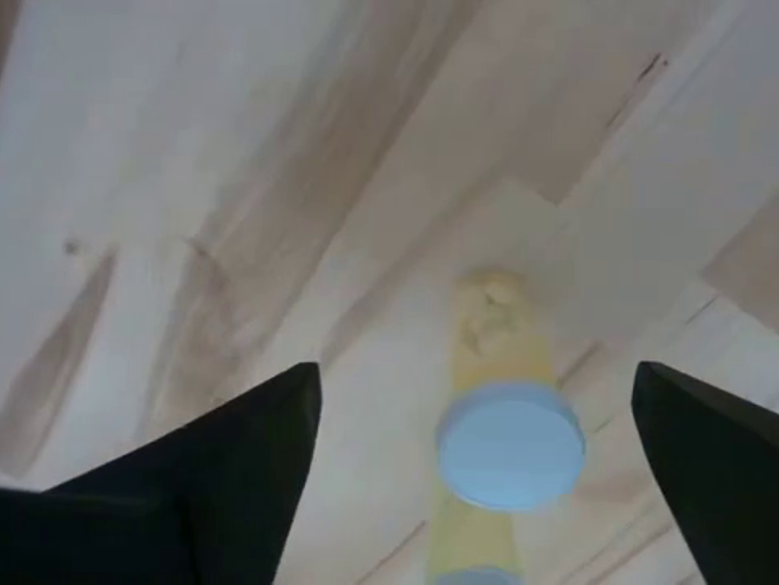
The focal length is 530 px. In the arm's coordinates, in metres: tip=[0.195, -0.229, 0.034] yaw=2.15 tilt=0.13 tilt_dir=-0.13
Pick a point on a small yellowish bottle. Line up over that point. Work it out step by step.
Small yellowish bottle: at (510, 447)
Spot straight below the gripper: (479, 385)
Error right in the picture ≈ 0.006 m
Error up in the picture ≈ -0.002 m
Picture right, in the arm's axes = (cos(yaw), sin(yaw)) = (cos(2.15), sin(2.15)) = (-0.547, 0.837)
Picture up, in the arm's axes = (-sin(yaw), cos(yaw)) = (-0.837, -0.547)
Move = error right × picture right + error up × picture up = 0.006 × (-0.547, 0.837) + (-0.002) × (-0.837, -0.547) = (-0.002, 0.006) m
Goal = tip + move = (0.195, -0.229) + (-0.002, 0.006) = (0.193, -0.223) m
Length of the move = √((-0.002)² + 0.006²) = 0.006 m
Lined up already (within 0.02 m)? 0.006 < 0.02, so yes
